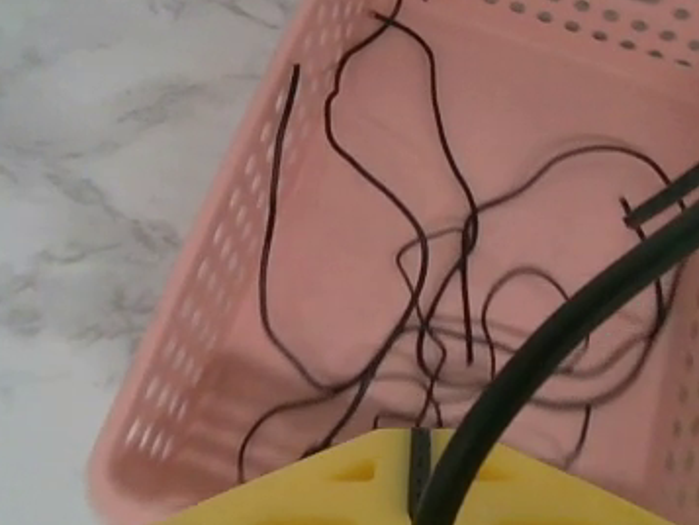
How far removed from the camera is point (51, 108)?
37.5cm

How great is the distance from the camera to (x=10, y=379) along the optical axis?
0.334 meters

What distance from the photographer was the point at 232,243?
302mm

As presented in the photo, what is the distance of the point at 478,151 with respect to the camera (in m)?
0.371

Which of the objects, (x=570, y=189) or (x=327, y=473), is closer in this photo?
(x=327, y=473)

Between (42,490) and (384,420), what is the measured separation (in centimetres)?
14.1

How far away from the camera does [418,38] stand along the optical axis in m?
0.386

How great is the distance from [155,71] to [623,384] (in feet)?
0.884

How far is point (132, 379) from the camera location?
10.01 inches

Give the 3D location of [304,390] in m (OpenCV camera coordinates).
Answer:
(-0.019, 0.055, 0.332)

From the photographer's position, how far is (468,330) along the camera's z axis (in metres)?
0.340

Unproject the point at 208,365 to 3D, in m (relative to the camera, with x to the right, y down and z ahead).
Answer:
(-0.058, 0.042, 0.324)

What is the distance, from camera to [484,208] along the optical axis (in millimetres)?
361

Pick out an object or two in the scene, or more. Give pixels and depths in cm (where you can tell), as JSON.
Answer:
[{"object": "black cable", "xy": [668, 245]}, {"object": "pink basket", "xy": [212, 279], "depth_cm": 29.4}]

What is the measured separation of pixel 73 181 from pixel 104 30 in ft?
0.275

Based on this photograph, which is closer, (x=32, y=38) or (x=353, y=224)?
(x=353, y=224)

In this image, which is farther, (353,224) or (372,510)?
(353,224)

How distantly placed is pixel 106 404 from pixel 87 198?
0.313 feet
